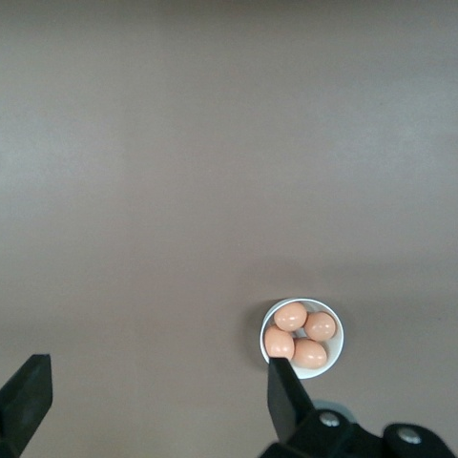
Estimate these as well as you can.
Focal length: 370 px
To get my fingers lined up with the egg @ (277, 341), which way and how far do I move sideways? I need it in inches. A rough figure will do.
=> Right 6 in.
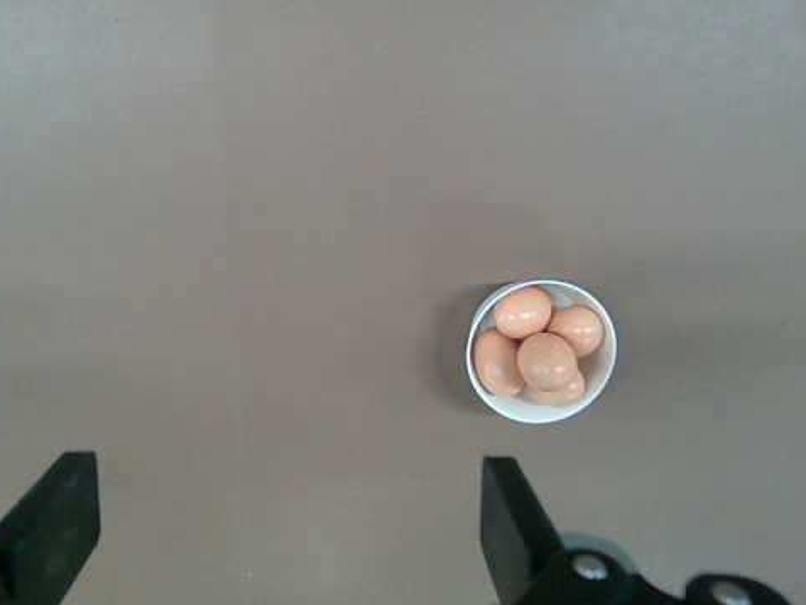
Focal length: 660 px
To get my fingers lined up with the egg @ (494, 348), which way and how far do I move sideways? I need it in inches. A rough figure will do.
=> Right 5 in.
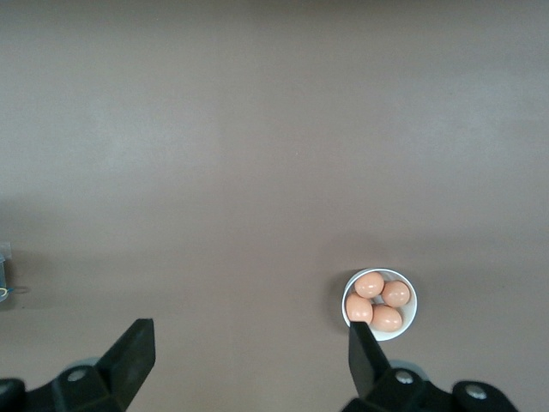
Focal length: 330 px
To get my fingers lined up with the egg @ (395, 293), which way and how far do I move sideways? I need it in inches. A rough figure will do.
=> Right 8 in.
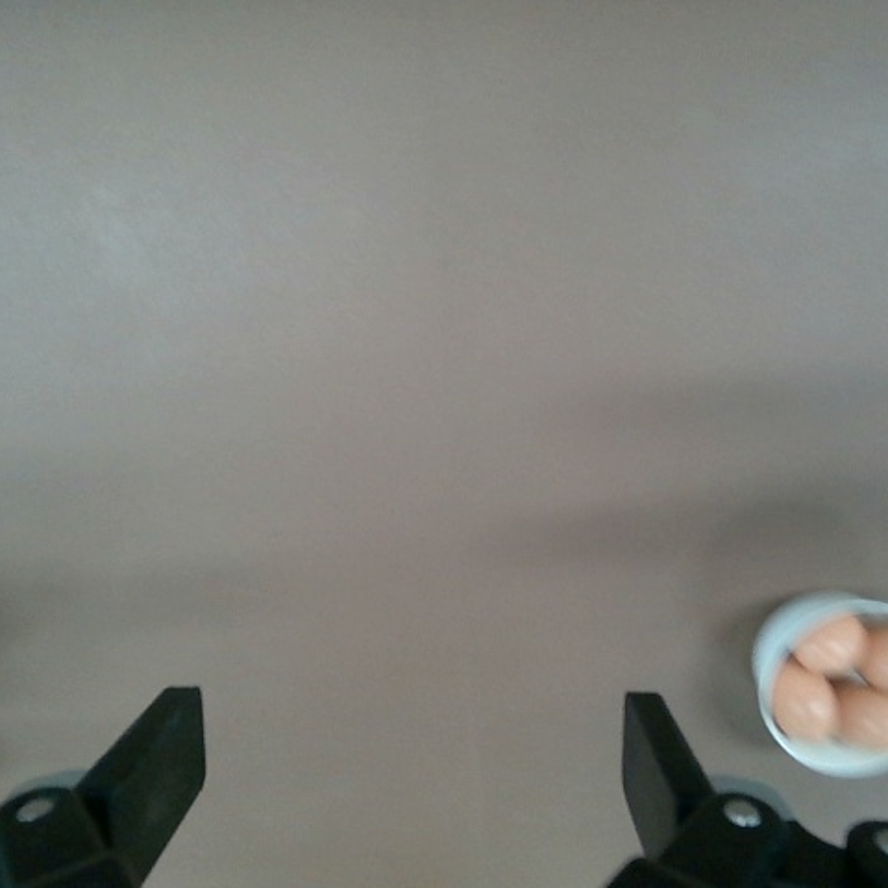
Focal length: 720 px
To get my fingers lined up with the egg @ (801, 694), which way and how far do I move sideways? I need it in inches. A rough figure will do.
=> Right 9 in.
